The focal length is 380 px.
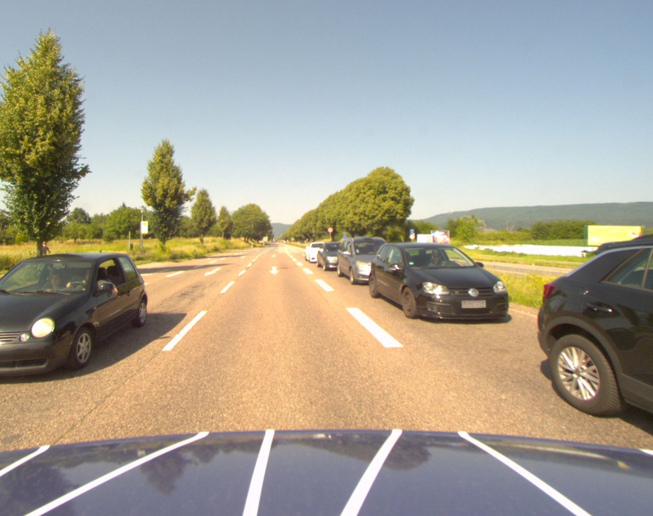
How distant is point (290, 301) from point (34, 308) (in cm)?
653

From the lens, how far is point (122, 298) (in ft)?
18.5

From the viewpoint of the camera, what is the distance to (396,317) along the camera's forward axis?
8.36m

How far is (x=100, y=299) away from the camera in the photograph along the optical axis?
537 centimetres

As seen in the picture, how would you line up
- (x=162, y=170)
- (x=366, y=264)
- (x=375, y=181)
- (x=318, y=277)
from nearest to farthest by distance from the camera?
(x=366, y=264)
(x=318, y=277)
(x=162, y=170)
(x=375, y=181)

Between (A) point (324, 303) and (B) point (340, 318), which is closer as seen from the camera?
(B) point (340, 318)

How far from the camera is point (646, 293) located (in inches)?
130

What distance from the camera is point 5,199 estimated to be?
575 inches

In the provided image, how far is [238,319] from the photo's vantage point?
791 centimetres

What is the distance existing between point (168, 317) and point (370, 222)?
6837 centimetres

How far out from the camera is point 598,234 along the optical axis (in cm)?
3220

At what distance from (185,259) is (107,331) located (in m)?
31.6

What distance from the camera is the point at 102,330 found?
16.3ft

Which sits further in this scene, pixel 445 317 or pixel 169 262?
pixel 169 262

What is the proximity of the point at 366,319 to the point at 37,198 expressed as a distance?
15.3 m

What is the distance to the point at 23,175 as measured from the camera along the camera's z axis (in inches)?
548

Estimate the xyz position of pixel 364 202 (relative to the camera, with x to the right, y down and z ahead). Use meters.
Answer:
(7.00, -11.18, 77.33)

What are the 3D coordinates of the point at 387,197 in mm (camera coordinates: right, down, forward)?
(11558, -12203, 77393)

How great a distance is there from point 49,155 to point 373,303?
14.6 meters

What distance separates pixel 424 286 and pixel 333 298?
393 centimetres

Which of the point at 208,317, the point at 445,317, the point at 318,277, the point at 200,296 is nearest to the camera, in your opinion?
the point at 445,317

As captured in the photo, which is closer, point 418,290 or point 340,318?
point 418,290

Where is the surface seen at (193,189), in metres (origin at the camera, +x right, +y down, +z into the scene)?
(-12.94, -6.55, 34.47)
